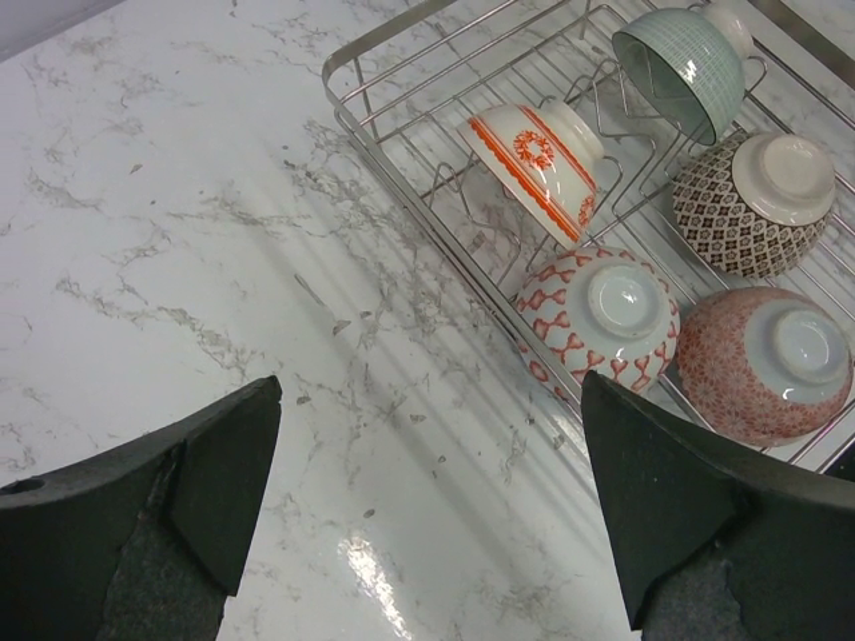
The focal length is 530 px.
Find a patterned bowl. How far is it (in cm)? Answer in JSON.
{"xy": [755, 196], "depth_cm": 35.9}
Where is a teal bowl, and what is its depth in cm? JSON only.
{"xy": [692, 79], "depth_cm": 34.0}
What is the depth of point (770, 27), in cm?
51.1
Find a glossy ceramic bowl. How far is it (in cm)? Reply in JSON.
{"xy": [597, 303], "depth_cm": 32.5}
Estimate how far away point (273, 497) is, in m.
0.36
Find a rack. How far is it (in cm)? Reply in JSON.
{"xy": [441, 63], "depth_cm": 48.5}
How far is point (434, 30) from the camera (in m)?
0.50
